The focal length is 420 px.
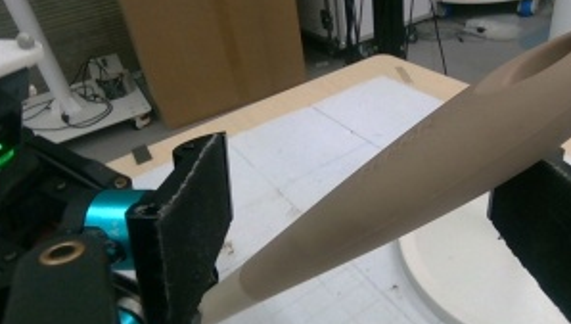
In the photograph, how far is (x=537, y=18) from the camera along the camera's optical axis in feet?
7.871

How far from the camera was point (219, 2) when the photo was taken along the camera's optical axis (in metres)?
1.731

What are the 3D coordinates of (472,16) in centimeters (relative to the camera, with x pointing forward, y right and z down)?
(256.9, 121.1, -94.4)

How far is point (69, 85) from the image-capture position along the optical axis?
234.6cm

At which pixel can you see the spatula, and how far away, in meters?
[447,163], 0.074 meters

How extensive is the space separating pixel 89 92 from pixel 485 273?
2.371m

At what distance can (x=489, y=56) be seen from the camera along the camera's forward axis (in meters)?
2.128

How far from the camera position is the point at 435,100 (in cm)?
54.0

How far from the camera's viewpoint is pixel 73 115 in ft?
6.882

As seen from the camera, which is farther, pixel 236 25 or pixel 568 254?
pixel 236 25

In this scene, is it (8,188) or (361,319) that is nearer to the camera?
(8,188)

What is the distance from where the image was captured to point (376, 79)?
2.029ft

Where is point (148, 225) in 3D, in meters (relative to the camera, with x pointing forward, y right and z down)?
(0.067, -0.021, 0.010)

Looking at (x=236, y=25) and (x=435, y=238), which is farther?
(x=236, y=25)

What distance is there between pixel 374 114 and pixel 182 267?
489mm

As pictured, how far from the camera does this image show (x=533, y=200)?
83mm

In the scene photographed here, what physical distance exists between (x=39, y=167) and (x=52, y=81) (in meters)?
2.149

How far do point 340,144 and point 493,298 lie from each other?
0.826 feet
